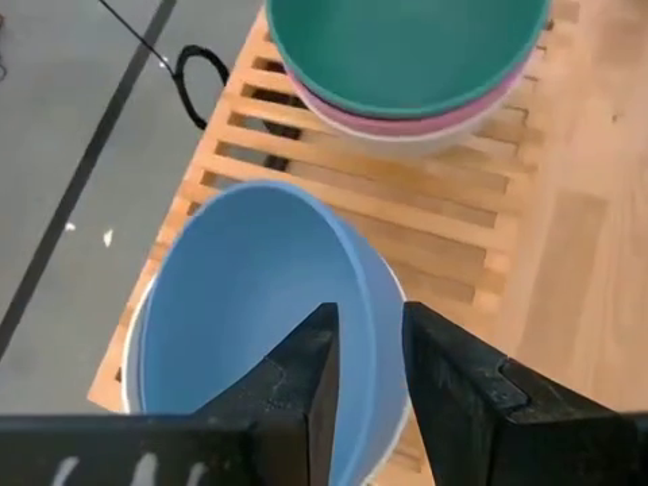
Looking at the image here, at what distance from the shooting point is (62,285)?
1.555 meters

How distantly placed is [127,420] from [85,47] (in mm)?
2211

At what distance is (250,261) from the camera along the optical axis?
0.748 ft

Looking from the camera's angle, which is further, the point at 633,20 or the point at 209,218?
the point at 633,20

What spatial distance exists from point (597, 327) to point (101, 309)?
1.492 meters

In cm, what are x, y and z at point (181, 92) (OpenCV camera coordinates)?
(-42.4, -44.9, 131.8)

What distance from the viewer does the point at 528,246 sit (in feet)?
1.443

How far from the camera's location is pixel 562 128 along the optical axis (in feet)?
1.524

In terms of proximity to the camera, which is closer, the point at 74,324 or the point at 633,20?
the point at 633,20

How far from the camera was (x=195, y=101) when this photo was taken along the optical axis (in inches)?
62.11

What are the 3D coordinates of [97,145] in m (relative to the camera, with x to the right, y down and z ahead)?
(-0.860, -0.373, 1.689)

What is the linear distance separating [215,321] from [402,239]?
138 millimetres

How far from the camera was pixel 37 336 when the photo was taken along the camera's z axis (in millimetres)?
1522

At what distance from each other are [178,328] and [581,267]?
1.268 feet

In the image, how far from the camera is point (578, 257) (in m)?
0.427

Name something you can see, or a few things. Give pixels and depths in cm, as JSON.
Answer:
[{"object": "pink bowl", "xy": [423, 124], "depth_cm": 22.1}, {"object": "blue bowl", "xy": [257, 313], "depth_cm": 23.2}]

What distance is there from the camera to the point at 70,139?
1.727 m

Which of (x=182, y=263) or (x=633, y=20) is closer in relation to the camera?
(x=182, y=263)
